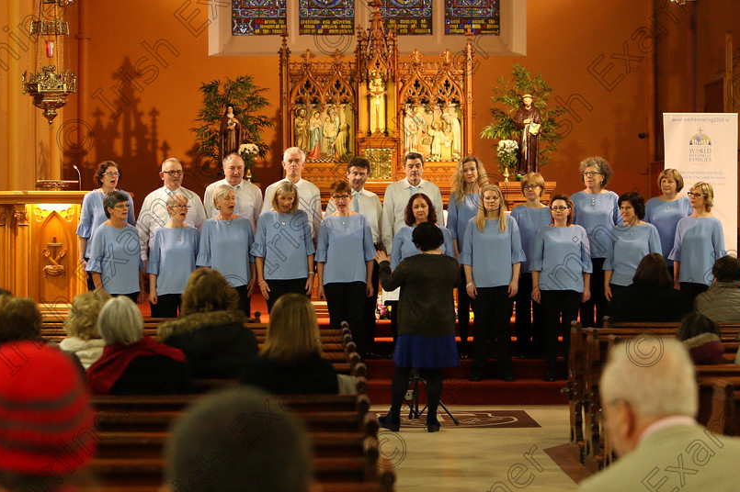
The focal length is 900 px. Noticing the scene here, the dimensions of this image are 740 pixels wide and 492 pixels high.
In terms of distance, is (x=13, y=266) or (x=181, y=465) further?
(x=13, y=266)

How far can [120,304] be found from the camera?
3.18 metres

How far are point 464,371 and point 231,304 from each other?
9.65ft

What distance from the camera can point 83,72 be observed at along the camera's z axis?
1055cm

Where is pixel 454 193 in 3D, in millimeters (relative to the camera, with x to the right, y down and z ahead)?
(587, -367, 6238)

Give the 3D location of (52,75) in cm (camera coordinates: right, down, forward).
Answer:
(-256, -138, 726)

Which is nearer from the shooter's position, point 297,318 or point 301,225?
point 297,318

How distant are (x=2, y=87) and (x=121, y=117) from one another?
230 centimetres

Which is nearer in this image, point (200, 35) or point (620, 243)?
point (620, 243)

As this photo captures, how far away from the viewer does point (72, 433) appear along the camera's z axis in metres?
1.30

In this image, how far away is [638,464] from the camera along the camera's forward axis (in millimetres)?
1499

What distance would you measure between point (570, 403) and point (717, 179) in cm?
378

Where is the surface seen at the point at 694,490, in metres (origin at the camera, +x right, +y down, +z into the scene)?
(0.55, 0.42, 1.54)

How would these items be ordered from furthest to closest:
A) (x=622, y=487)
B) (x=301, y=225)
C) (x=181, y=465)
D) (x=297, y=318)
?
(x=301, y=225) > (x=297, y=318) > (x=622, y=487) > (x=181, y=465)

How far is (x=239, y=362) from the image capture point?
3493 mm

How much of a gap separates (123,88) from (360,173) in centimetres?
561

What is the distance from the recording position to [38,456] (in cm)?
125

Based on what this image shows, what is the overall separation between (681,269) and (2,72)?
6340 mm

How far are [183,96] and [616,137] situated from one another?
17.4ft

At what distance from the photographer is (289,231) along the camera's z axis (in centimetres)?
582

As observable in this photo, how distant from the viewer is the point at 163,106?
1080 centimetres

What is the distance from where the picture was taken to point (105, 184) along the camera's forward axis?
6.19 meters

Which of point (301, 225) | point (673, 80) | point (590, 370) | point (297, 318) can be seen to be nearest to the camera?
point (297, 318)
